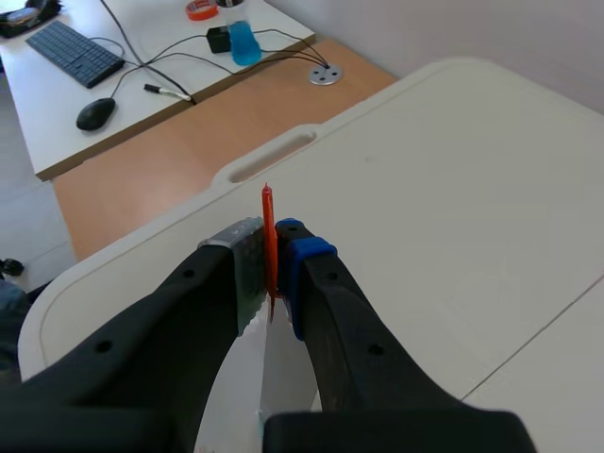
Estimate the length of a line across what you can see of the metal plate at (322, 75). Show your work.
Physical size ~ 7.0 cm
Edge pixels: (310, 75), (342, 75)
Size in pixels = 342 - 310 = 32 px
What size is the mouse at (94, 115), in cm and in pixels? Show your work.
Physical size ~ 9.9 cm
Edge pixels: (80, 130), (112, 98)
Size in pixels = sqrt((112 - 80)**2 + (130 - 98)**2) = 45 px
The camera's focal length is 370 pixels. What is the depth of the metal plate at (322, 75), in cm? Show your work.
Depth = focal length * physical size / size in pixels = 370 * 7.0 / 32 = 80.9 cm
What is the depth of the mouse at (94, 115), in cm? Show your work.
Depth = focal length * physical size / size in pixels = 370 * 9.9 / 45 = 81.4 cm
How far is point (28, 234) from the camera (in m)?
1.609
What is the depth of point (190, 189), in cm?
65.8
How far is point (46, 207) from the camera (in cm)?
168.9
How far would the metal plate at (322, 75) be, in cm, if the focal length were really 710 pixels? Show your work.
Depth = focal length * physical size / size in pixels = 710 * 7.0 / 32 = 155.3 cm
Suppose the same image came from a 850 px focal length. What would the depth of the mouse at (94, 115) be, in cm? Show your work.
Depth = focal length * physical size / size in pixels = 850 * 9.9 / 45 = 187.0 cm
